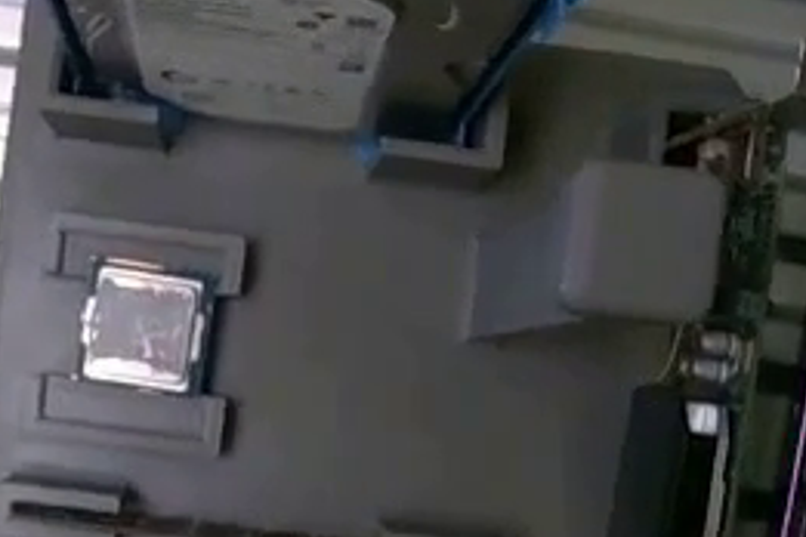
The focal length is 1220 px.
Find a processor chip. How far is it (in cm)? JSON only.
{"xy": [146, 319], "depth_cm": 34.9}
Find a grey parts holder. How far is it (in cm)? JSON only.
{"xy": [356, 523], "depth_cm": 36.2}
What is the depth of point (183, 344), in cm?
35.0
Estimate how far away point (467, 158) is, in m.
0.324
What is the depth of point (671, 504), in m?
0.292
